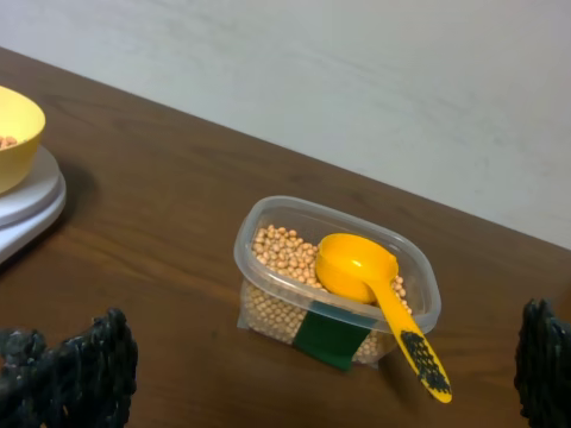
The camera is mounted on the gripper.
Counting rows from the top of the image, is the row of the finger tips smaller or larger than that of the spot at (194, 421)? smaller
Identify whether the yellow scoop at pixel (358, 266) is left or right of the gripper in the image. right
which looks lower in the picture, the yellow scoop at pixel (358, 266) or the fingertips the fingertips
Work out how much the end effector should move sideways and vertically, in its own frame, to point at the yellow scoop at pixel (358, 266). right by 1.2 in, then down by 3.8 in
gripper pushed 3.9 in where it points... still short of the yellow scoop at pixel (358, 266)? yes
